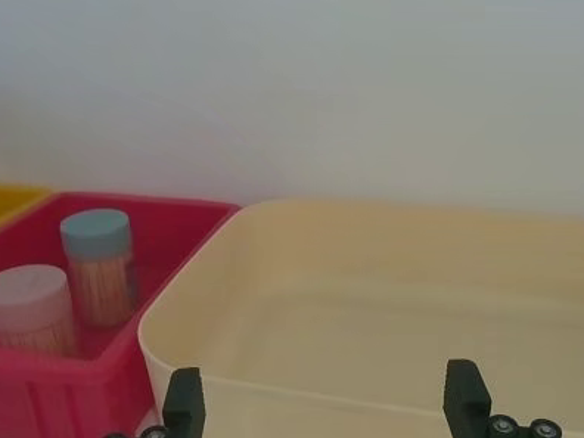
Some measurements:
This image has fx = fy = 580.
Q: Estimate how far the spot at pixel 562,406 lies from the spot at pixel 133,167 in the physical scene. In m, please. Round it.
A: about 0.42 meters
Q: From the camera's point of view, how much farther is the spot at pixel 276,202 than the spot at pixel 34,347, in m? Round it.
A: about 0.16 meters
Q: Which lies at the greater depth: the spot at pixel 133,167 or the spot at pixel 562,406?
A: the spot at pixel 133,167
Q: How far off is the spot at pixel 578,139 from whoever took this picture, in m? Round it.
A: about 0.45 meters
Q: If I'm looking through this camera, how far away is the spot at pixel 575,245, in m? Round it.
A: about 0.45 meters
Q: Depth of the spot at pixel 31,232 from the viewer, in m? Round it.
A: about 0.48 meters
